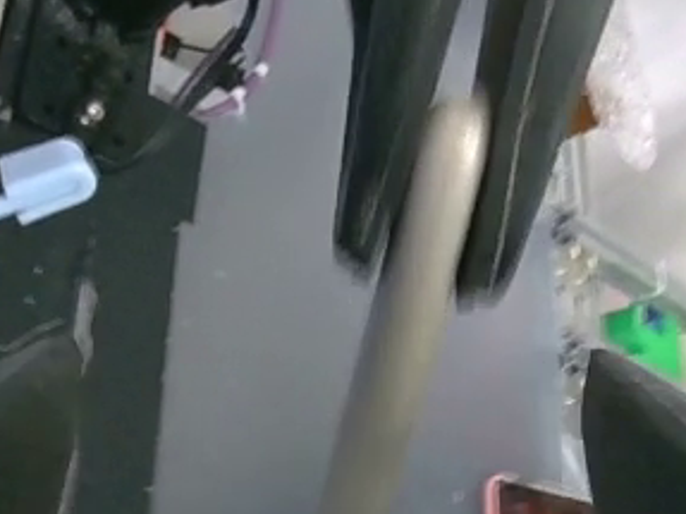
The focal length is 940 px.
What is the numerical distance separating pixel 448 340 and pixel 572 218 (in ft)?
0.74

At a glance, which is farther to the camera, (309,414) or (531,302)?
(531,302)

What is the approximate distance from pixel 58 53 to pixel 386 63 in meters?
0.43

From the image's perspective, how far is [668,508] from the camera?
0.11m

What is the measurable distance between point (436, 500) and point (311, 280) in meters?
0.17

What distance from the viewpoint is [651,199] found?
1481 mm

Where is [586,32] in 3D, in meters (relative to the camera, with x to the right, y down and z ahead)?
(0.024, -0.022, 0.090)

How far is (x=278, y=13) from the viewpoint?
0.63 m

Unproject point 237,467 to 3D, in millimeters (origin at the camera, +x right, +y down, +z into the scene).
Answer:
(-56, 113, 505)

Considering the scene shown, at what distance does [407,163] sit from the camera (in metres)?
0.09

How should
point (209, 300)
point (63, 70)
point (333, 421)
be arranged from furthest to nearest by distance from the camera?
point (333, 421) → point (209, 300) → point (63, 70)

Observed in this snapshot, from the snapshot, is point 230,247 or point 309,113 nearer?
point 230,247

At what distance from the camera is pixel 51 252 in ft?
1.50

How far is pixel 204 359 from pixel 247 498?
0.08 meters

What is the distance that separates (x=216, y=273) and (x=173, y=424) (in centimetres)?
9.2

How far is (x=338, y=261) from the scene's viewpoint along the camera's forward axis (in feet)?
2.00

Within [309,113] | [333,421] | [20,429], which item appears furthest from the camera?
[309,113]

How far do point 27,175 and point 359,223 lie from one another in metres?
0.23

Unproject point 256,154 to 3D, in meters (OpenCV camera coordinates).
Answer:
(-0.053, -0.064, 0.581)

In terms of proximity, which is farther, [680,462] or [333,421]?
[333,421]

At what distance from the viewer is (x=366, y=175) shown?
0.313ft

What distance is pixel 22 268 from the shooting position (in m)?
0.45

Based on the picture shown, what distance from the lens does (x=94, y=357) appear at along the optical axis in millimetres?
458
